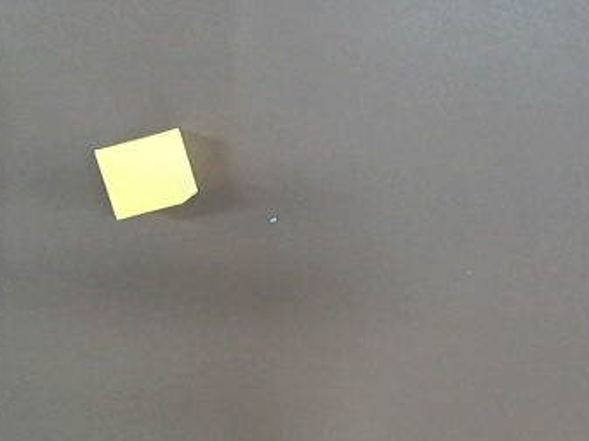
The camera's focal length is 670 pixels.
[request] So how far away from us is the spot at x=372, y=188 in this picture?
[1] 101.5 inches
[2] 50.3 inches
[3] 25.0 inches
[reply] [3] 25.0 inches
[request] So how far away from us is the spot at x=150, y=169 in this picture?
[1] 23.3 inches
[2] 15.3 inches
[reply] [1] 23.3 inches
[request] So how far away from us is the spot at x=291, y=400 in this picture?
[1] 12.9 inches
[2] 27.1 inches
[reply] [2] 27.1 inches
[request] So how far away from us is the spot at x=332, y=214 in this picture?
[1] 92.0 inches
[2] 48.3 inches
[3] 175.3 inches
[4] 25.3 inches
[reply] [4] 25.3 inches
[request] So how far away from us is the spot at x=268, y=386 in this picture?
[1] 17.5 inches
[2] 11.2 inches
[3] 27.1 inches
[reply] [3] 27.1 inches
[request] So how far away from us is the spot at x=442, y=66 in this picture?
[1] 23.8 inches
[2] 15.9 inches
[reply] [1] 23.8 inches
[request] Distance of the spot at x=317, y=139 from camera < 10 inches?
[1] No
[2] Yes
[reply] [1] No
